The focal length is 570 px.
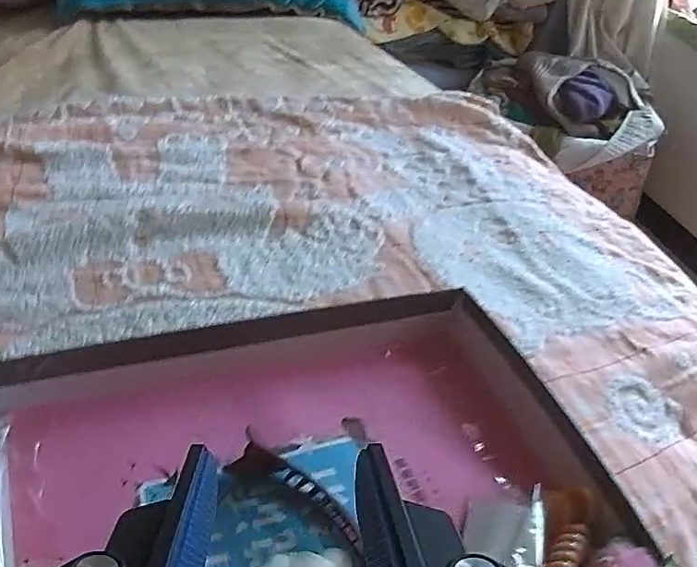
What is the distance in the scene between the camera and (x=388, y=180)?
1.840ft

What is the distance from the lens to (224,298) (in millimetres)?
378

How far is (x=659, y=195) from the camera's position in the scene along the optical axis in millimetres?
1660

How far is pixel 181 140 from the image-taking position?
0.556 meters

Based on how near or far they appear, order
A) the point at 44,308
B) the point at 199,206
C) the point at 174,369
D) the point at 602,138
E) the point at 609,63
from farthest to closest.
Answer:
the point at 609,63 > the point at 602,138 > the point at 199,206 > the point at 44,308 > the point at 174,369

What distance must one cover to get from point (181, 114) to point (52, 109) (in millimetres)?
147

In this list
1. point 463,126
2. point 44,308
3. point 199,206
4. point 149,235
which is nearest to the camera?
point 44,308

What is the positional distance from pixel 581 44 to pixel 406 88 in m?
1.123

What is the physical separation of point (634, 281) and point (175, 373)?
42.4 cm

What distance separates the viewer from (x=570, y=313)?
43.7 cm

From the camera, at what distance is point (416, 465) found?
291mm

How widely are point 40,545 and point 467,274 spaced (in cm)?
35.8

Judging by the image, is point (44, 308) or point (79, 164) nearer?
point (44, 308)

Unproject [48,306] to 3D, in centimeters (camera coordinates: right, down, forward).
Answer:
(-19.6, 1.3, 33.7)

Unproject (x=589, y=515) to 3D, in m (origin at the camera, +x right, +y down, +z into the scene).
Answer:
(0.127, 0.115, 0.257)

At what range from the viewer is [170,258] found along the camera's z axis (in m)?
0.400

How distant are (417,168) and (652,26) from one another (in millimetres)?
1434

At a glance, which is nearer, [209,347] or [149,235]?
[209,347]

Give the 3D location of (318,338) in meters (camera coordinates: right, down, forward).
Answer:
(-0.017, 0.032, 0.334)

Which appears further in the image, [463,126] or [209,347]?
[463,126]

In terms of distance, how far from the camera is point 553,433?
0.984ft

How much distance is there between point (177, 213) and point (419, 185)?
254 mm

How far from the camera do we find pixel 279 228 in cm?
45.4
